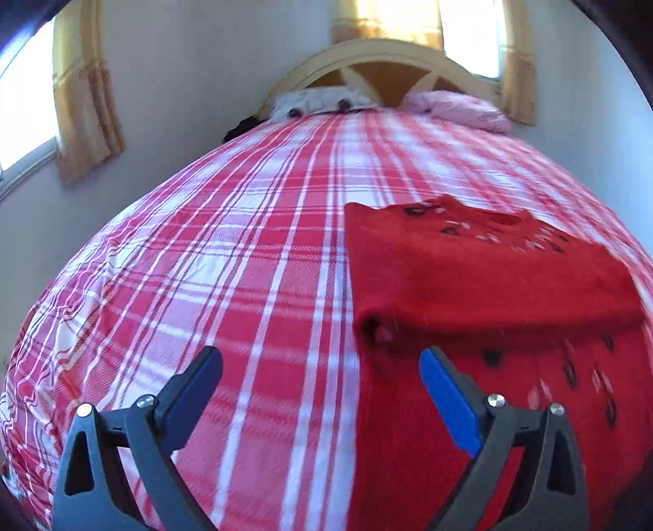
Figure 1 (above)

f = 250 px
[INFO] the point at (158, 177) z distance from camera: 1.224 metres
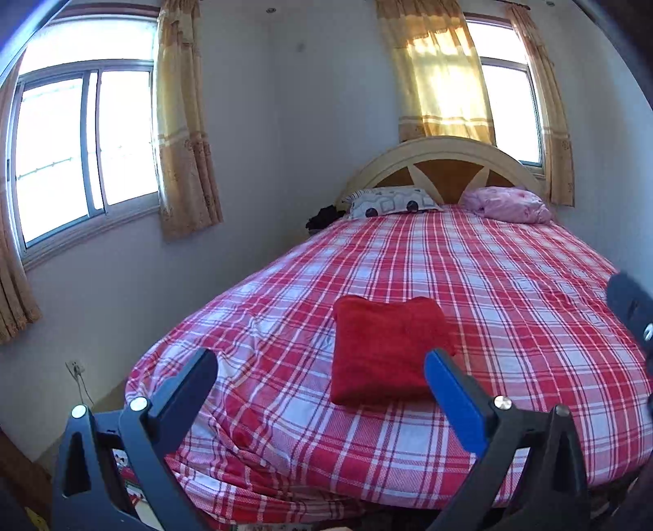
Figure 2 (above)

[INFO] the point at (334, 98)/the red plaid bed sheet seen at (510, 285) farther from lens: The point at (334, 98)
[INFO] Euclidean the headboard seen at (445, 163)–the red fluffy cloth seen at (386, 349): 1.777 metres
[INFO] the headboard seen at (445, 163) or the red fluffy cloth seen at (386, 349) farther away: The headboard
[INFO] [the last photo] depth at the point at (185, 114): 1.034 metres
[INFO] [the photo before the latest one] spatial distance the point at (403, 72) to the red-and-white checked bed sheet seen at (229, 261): 1.752 metres
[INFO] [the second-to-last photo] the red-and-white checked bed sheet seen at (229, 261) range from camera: 0.254 metres
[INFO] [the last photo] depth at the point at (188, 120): 1.089 metres
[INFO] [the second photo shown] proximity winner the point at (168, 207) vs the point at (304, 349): The point at (304, 349)
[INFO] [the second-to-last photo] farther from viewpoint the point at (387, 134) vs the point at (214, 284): The point at (387, 134)
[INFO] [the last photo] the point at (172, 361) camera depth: 0.436 metres
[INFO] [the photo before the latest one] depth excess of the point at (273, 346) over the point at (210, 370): 0.082 metres
